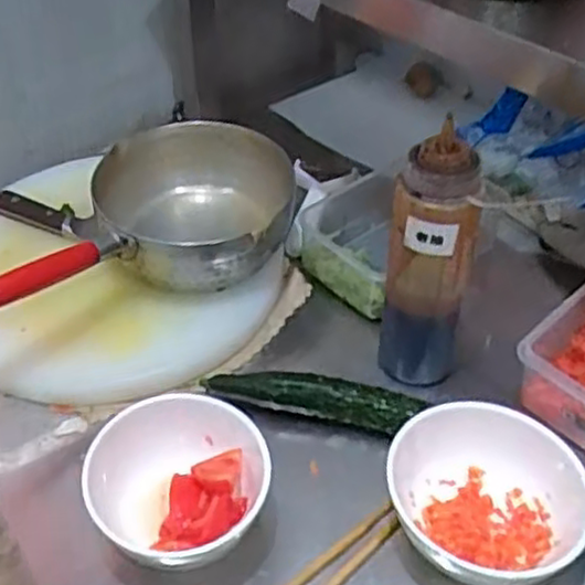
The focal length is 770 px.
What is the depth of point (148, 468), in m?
0.556
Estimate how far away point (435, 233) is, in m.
0.621
